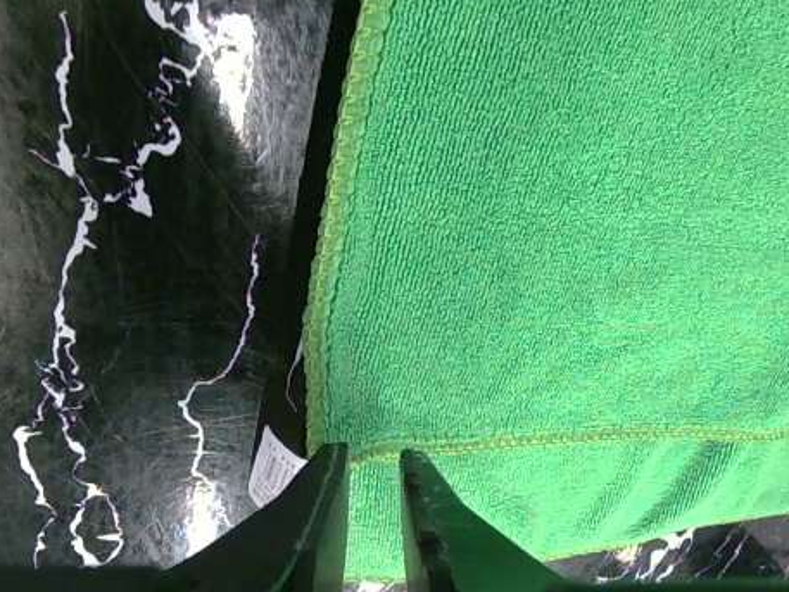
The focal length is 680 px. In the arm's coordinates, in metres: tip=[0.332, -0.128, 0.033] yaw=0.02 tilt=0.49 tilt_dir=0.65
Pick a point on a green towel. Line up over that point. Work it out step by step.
Green towel: at (624, 264)
Spot straight below the gripper: (348, 426)
Error right in the image ≈ 0.073 m
Error up in the image ≈ 0.032 m
Image right, in the arm's axes = (cos(yaw), sin(yaw)) = (cos(0.02), sin(0.02)) = (1.000, 0.020)
Image up, in the arm's axes = (-sin(yaw), cos(yaw)) = (-0.020, 1.000)
Move = error right × image right + error up × image up = 0.073 × (1.000, 0.020) + 0.032 × (-0.020, 1.000) = (0.072, 0.033) m
Goal = tip + move = (0.332, -0.128) + (0.072, 0.033) = (0.404, -0.095) m
Distance to move = √(0.072² + 0.033²) = 0.079 m
Lined up to begin with (within 0.02 m)? 0.079 ≥ 0.02, so no
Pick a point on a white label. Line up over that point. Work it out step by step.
White label: at (278, 466)
Spot straight below the gripper: (348, 426)
Error right in the image ≈ -0.015 m
Error up in the image ≈ -0.014 m
Image right, in the arm's axes = (cos(yaw), sin(yaw)) = (cos(0.02), sin(0.02)) = (1.000, 0.020)
Image up, in the arm's axes = (-sin(yaw), cos(yaw)) = (-0.020, 1.000)
Move = error right × image right + error up × image up = -0.015 × (1.000, 0.020) + (-0.014) × (-0.020, 1.000) = (-0.015, -0.014) m
Goal = tip + move = (0.332, -0.128) + (-0.015, -0.014) = (0.317, -0.142) m
Distance to move = √((-0.015)² + (-0.014)²) = 0.021 m
Lined up to begin with (within 0.02 m)? 0.021 ≥ 0.02, so no
